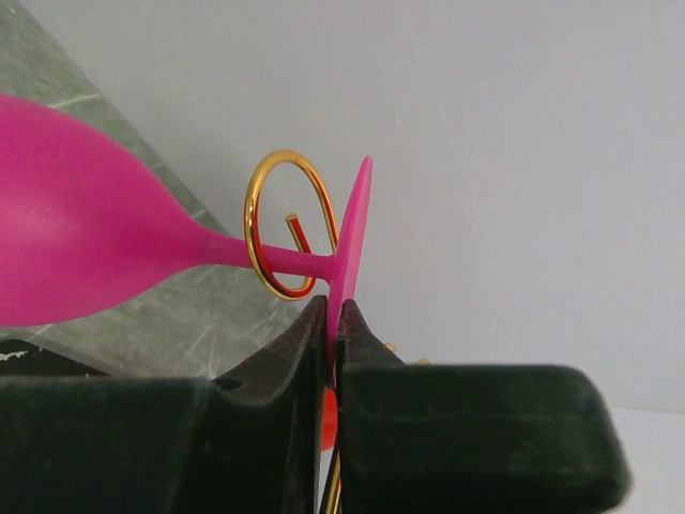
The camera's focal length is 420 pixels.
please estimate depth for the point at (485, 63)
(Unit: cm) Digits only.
27.1
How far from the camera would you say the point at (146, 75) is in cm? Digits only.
35.9
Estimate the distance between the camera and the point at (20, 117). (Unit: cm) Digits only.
12.5
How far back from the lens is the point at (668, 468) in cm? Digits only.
44.0
